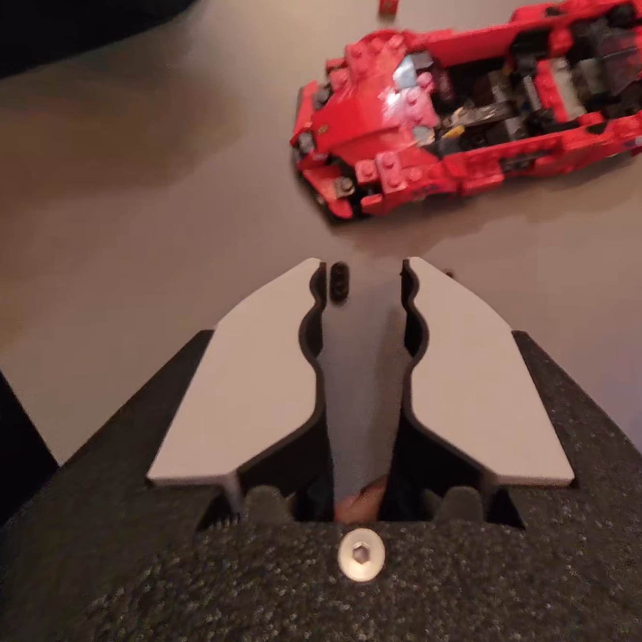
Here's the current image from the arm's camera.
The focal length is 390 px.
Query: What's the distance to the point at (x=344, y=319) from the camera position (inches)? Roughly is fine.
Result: 6
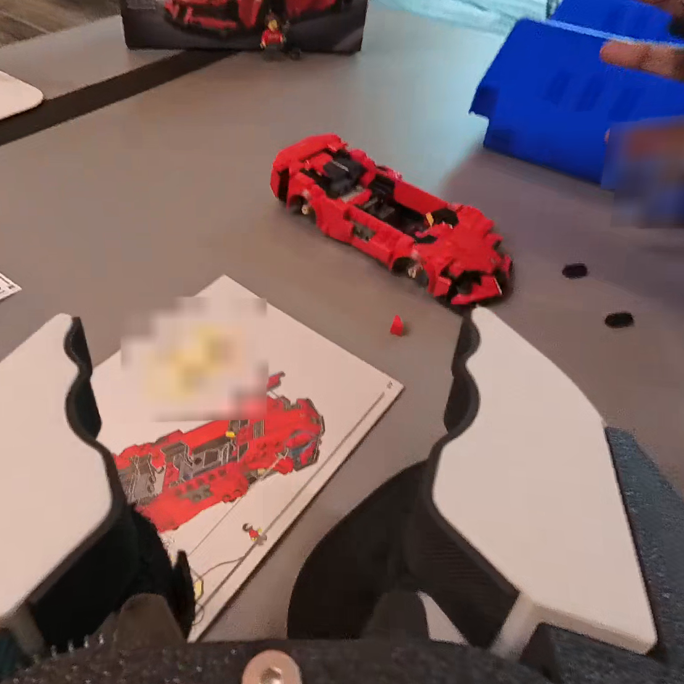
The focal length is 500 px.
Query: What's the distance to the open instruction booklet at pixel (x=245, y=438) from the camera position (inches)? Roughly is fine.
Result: 9
